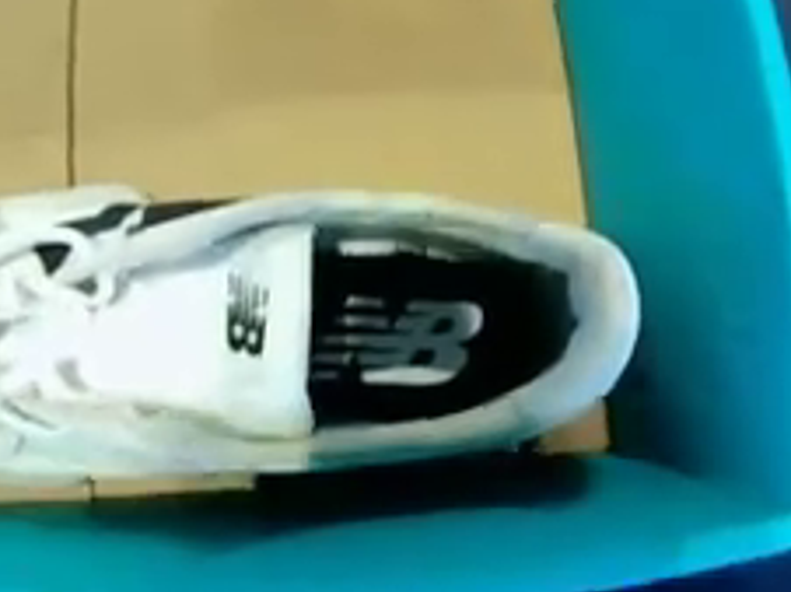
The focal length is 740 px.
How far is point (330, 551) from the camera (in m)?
0.184
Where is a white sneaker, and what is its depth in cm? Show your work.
Location: (176, 345)
Edge pixels: (217, 475), (223, 202)
Apparent span = √((223 − 217)² + (475 − 202)²) = 273 px
Physical span ≈ 7.0 cm
Distance from the camera = focal length × physical span / apparent span = 740 × 7.0 / 273 = 19.0 cm
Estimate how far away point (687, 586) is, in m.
0.295
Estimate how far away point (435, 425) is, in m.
0.198
